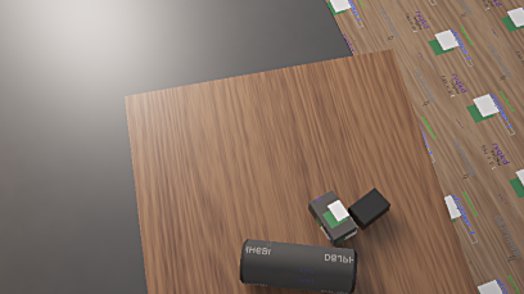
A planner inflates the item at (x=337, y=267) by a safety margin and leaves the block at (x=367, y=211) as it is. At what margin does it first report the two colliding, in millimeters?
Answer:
38 mm
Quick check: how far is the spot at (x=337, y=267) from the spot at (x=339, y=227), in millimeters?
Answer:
66 mm
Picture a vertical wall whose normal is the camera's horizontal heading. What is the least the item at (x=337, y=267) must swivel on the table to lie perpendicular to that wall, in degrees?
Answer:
79°
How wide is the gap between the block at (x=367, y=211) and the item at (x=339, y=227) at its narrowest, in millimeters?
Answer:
5 mm
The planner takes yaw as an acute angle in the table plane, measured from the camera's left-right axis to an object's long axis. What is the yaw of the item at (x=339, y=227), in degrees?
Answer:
60°
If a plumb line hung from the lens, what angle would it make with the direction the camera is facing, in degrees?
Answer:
28°
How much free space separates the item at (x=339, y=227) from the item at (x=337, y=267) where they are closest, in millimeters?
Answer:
11 mm
